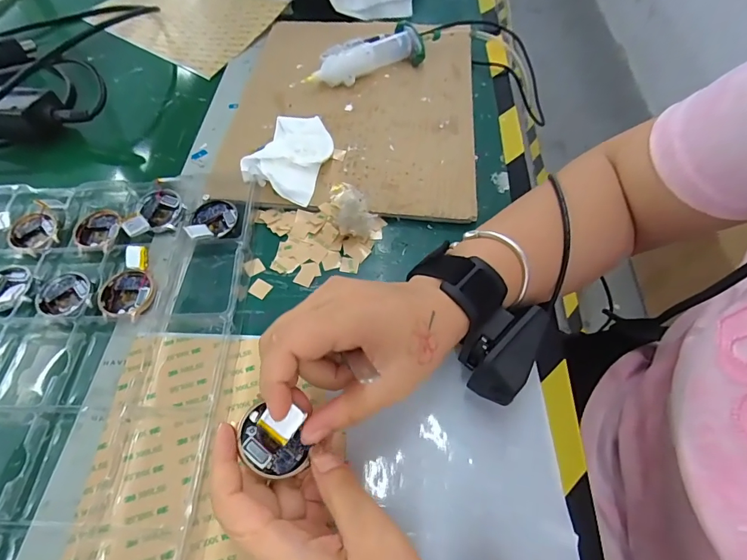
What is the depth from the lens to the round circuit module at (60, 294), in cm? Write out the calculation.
Edges: (37, 295), (91, 295)
Real size across the line of sight ≈ 4.5 cm
Size in pixels = 91 - 37 = 54 px
Focal length ≈ 410 px
Depth = focal length * real size / size in pixels = 410 * 4.5 / 54 = 34.2 cm
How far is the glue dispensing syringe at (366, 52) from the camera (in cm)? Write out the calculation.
Edges: (306, 80), (424, 44)
Real size across the line of sight ≈ 13.8 cm
Size in pixels = sqrt((424 - 306)^2 + (80 - 44)^2) = 123 px
Depth = focal length * real size / size in pixels = 410 * 13.8 / 123 = 46.0 cm
